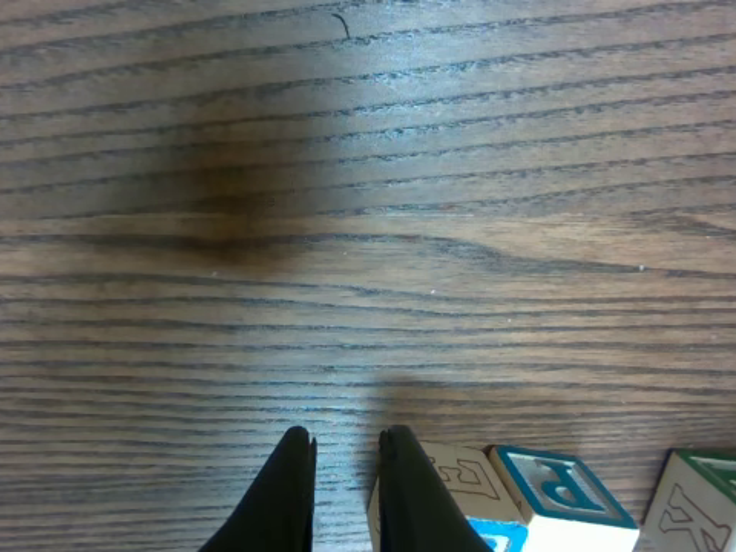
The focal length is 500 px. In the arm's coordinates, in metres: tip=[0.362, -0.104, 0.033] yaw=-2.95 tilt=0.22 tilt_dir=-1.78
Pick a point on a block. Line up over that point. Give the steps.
Block: pixel (729, 508)
Spot straight below the gripper: (325, 364)
Offset right in the picture ≈ 0.106 m
Offset up in the picture ≈ -0.035 m
Picture right, in the arm's axes = (cos(yaw), sin(yaw)) = (cos(-2.95), sin(-2.95)) = (-0.982, -0.190)
Picture up, in the arm's axes = (-sin(yaw), cos(yaw)) = (0.190, -0.982)
Move = offset right * picture right + offset up * picture up = 0.106 * (-0.982, -0.190) + (-0.035) * (0.190, -0.982) = (-0.111, 0.014) m
Target = tip + move = (0.362, -0.104) + (-0.111, 0.014) = (0.251, -0.090) m
Distance to move = sqrt((-0.111)^2 + 0.014^2) = 0.112 m
Lined up already (within 0.02 m)? 0.112 >= 0.02, so no
